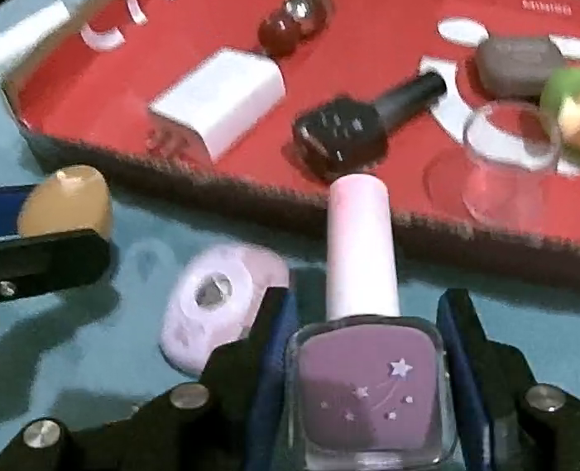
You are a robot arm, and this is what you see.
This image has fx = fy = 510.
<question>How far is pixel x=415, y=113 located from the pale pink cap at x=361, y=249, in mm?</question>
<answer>About 129 millimetres</answer>
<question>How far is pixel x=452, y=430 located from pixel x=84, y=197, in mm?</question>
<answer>About 133 millimetres</answer>
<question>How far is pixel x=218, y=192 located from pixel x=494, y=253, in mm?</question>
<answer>About 102 millimetres</answer>
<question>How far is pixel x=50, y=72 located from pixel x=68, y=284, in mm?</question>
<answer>About 154 millimetres</answer>
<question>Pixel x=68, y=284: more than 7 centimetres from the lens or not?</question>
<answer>Yes</answer>
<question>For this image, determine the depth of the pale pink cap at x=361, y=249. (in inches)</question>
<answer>About 4.8 inches</answer>
